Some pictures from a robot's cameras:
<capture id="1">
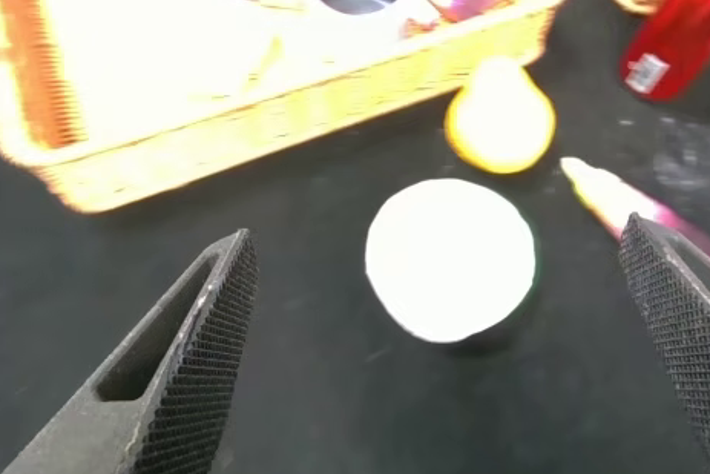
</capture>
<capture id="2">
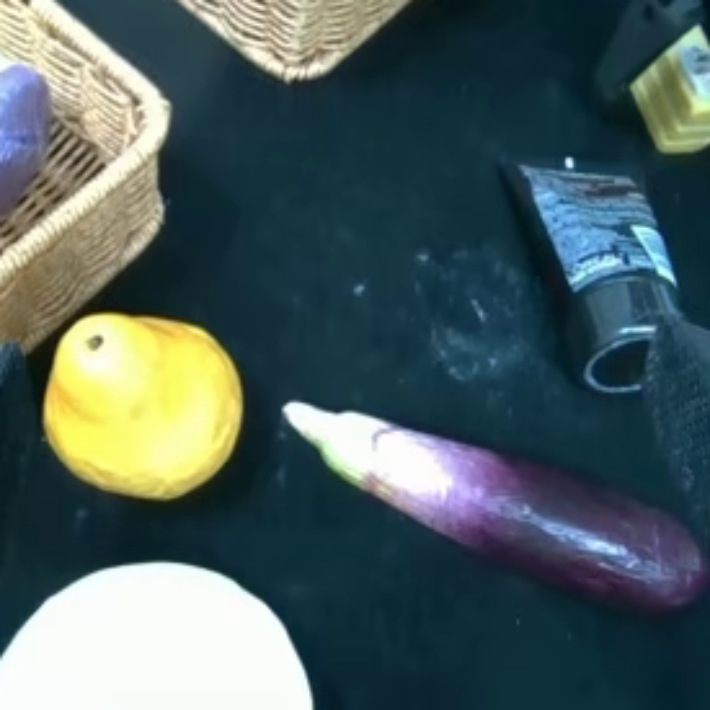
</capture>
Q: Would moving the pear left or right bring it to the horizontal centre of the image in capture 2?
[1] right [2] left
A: [1]
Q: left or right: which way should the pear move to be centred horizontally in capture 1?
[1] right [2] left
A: [2]
